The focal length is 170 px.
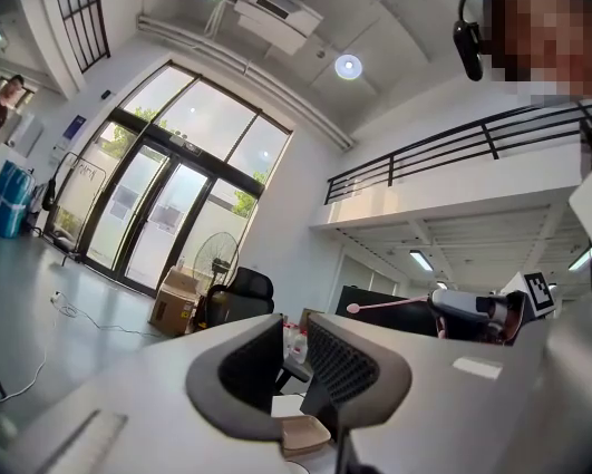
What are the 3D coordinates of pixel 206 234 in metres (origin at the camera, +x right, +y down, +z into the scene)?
(-1.559, -0.031, 2.716)

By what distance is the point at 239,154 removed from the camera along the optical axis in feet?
10.053

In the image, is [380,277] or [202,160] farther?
[380,277]

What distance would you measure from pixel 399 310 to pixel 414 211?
1.901 meters

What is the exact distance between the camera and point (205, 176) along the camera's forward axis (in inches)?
107.94

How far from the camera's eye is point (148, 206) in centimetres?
220.2

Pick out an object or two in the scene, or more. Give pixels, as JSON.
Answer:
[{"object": "star stick", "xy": [389, 305]}]

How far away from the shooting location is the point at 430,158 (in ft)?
6.308

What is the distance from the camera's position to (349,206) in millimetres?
2725

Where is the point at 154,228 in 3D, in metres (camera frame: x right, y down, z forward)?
(-2.336, -0.129, 2.263)

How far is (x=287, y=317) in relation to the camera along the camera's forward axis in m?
3.084

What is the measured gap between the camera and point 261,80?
8.903 feet

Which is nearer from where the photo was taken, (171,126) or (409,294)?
(171,126)

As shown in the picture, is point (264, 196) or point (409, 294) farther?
point (409, 294)

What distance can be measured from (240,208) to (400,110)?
3930 millimetres

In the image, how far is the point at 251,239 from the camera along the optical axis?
9.529 ft

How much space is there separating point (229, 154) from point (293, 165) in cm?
136.5

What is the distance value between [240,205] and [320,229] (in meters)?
1.676
